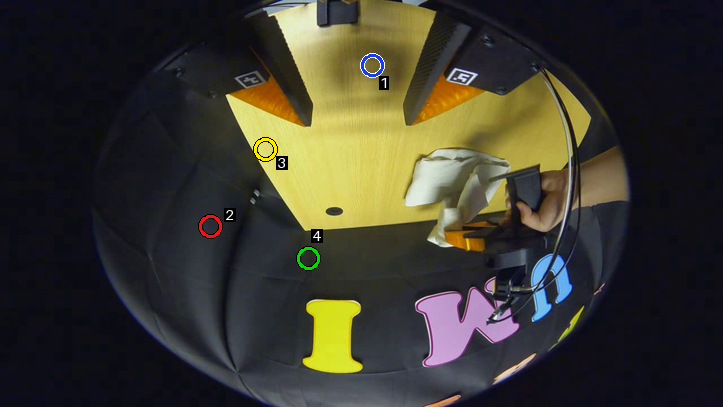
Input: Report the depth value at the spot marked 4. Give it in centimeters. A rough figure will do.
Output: 56
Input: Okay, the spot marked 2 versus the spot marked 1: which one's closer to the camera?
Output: spot marked 1
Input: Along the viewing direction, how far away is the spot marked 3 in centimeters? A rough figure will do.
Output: 33
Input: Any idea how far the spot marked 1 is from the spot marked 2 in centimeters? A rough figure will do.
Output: 63
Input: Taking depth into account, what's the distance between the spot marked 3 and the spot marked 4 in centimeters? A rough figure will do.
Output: 41
